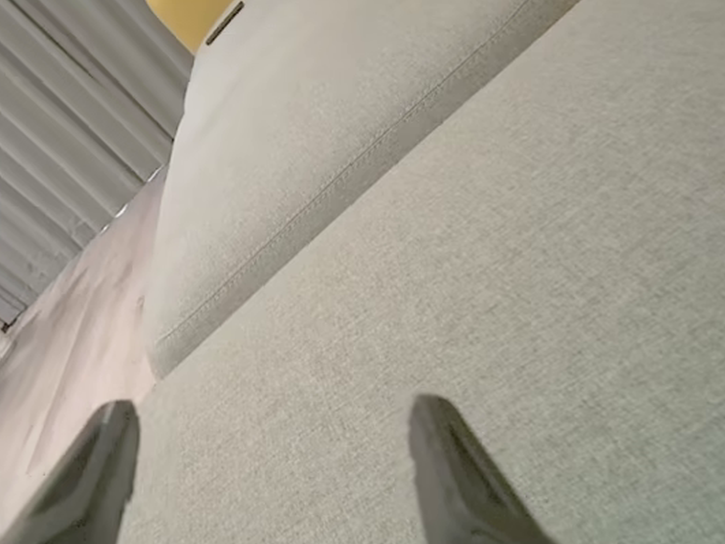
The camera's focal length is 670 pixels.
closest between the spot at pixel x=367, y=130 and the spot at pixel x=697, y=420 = the spot at pixel x=697, y=420
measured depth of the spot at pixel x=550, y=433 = 20.3 cm
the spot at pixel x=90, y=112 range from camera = 368.8 cm
